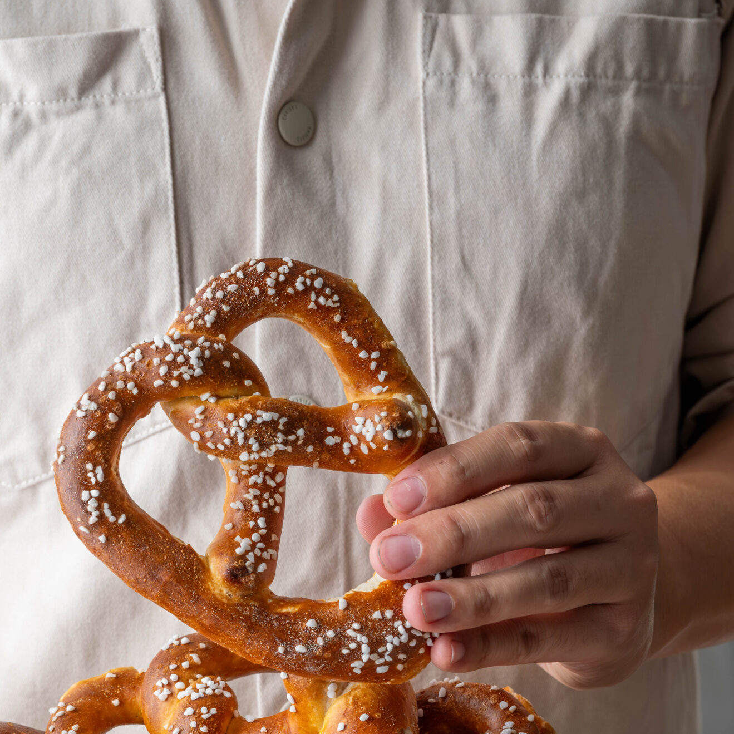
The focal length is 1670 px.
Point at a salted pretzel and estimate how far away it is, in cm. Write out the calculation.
Position in the image: (255, 468)
Opposite edges: (224, 271), (287, 667)
Size in pixels = √((287 - 224)² + (667 - 271)²) = 401 px
Physical size ≈ 12.9 cm
Distance from the camera = focal length × physical size / size in pixels = 1670 × 12.9 / 401 = 53.7 cm
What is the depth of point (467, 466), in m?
0.54
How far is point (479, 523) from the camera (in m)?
0.53
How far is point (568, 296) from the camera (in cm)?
72.4
